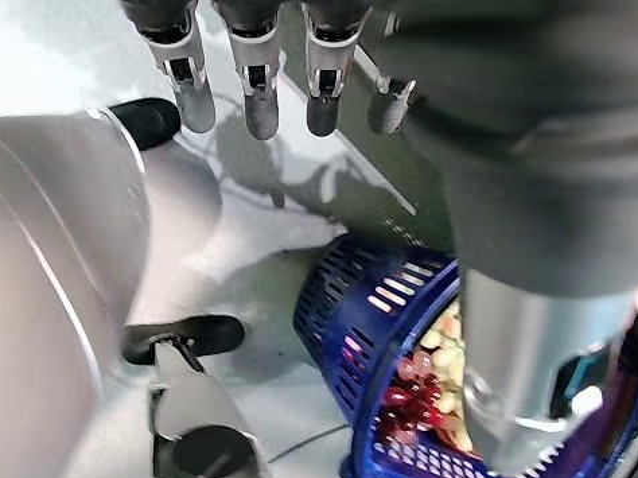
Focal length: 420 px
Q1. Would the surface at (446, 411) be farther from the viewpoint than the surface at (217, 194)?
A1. No

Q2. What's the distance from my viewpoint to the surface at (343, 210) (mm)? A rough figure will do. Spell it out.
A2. Seven hundred thirty-nine millimetres

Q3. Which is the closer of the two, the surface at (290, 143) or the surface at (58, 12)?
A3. The surface at (58, 12)

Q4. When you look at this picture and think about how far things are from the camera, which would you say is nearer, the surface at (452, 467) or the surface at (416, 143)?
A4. The surface at (416, 143)

